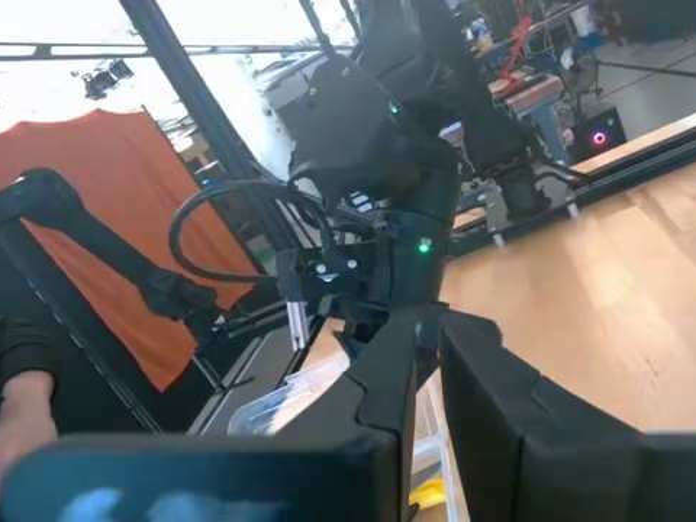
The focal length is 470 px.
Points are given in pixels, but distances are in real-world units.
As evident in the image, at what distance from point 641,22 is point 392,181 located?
13.598ft

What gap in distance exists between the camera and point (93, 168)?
2.179 metres

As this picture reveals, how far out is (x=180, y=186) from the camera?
8.342 ft

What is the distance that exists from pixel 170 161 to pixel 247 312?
6.376 ft

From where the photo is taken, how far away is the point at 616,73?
338.7cm

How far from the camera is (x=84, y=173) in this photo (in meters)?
2.138

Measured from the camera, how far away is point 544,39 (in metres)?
3.317

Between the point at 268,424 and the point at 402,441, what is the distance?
0.518 metres

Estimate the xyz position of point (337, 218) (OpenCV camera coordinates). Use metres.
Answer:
(-0.006, -0.026, 0.286)

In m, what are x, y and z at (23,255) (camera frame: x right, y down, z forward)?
(-1.265, -0.020, 1.944)

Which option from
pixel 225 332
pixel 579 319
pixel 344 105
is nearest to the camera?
pixel 344 105

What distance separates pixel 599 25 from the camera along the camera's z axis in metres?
3.348

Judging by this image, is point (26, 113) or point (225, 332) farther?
point (26, 113)

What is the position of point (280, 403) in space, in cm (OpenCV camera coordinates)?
(-8.0, 17.2, 57.3)

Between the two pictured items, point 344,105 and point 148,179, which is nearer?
point 344,105

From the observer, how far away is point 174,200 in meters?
2.475

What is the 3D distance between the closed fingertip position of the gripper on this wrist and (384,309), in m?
0.180

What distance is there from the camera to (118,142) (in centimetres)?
233.1

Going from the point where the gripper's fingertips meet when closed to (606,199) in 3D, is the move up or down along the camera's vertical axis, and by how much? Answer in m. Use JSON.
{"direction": "up", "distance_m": 0.103}

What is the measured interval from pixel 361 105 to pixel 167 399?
7.061 feet

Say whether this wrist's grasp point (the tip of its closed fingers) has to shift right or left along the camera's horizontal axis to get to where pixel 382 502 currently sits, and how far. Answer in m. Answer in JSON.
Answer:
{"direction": "left", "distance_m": 0.017}

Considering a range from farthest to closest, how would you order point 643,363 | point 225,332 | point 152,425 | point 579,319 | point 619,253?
1. point 152,425
2. point 225,332
3. point 619,253
4. point 579,319
5. point 643,363

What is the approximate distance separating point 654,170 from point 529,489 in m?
0.664

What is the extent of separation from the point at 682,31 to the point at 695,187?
3.862m

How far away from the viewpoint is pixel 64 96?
7.705ft

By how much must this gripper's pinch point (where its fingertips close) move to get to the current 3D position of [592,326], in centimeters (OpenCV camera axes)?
(19.7, 4.0, 28.9)

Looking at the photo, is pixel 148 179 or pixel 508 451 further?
pixel 148 179
